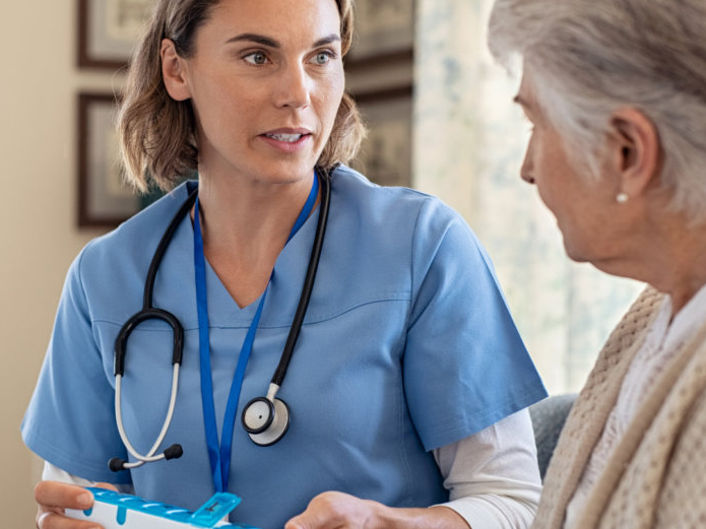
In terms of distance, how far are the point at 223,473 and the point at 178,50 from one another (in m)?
0.51

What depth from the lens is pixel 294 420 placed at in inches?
58.4

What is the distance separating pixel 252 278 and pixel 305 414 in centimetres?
20

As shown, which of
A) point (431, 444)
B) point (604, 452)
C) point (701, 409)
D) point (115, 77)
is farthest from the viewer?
point (115, 77)

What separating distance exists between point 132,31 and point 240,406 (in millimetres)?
2636

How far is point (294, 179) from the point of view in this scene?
1.54m

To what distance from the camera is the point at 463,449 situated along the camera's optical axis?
1.53 meters

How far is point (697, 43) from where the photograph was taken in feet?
2.97

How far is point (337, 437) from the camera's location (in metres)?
1.48

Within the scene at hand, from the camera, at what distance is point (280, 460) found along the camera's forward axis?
149 centimetres

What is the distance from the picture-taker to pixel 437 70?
10.3 ft

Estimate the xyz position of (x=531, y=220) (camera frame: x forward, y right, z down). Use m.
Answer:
(2.92, 0.39, -0.09)

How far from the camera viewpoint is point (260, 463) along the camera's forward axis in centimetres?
149

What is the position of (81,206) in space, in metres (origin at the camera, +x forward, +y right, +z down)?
(3.89, -0.79, -0.17)

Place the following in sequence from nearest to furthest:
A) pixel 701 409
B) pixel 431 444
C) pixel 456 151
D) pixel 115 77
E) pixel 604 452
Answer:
pixel 701 409
pixel 604 452
pixel 431 444
pixel 456 151
pixel 115 77

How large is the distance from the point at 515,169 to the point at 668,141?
80.0 inches

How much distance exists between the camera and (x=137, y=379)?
155cm

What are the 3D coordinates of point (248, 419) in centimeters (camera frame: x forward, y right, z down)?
(147, -12, 17)

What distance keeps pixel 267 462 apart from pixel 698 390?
26.8 inches

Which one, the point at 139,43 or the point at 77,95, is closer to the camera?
the point at 139,43

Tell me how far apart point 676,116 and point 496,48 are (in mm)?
170

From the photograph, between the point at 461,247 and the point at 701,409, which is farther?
the point at 461,247

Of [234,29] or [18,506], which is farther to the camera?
[18,506]
